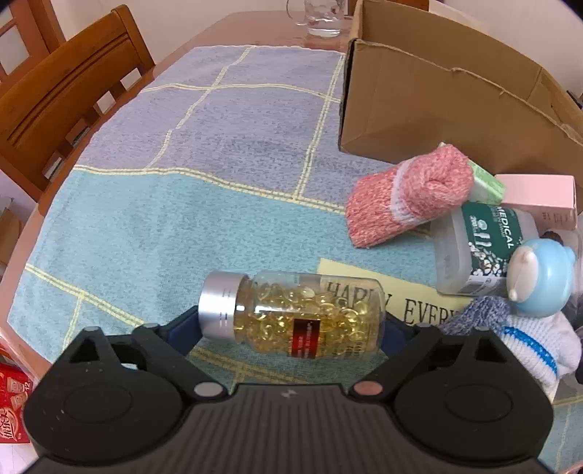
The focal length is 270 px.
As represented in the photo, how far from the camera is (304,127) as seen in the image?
0.23 meters

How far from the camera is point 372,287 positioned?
124mm

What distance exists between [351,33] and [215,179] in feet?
0.50

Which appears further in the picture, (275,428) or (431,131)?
(431,131)

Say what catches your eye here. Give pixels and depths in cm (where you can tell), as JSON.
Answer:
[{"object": "plastic tub", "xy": [481, 252], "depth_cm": 13.4}, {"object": "pink sock roll", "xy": [408, 197], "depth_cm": 13.2}, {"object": "yellow card", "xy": [401, 292], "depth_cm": 16.5}, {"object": "checked cloth", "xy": [182, 204], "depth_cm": 20.0}, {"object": "clear capsule bottle", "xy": [302, 315]}]

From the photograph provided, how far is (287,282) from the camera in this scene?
0.13 meters

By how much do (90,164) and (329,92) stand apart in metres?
0.28

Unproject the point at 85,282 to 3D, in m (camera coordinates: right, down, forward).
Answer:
(-0.164, 0.029, 0.172)

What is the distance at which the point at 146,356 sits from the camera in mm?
73

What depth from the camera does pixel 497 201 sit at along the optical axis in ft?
0.50

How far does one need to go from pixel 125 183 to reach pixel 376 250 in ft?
0.73

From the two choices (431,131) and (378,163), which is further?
(378,163)

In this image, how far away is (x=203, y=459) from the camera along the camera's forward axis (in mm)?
37

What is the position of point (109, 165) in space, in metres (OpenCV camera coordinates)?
(-0.187, -0.083, 0.228)

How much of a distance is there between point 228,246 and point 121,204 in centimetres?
11.4

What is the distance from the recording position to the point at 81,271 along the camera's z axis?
176mm

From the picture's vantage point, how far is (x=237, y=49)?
1.114 feet

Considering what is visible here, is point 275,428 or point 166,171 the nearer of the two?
point 275,428
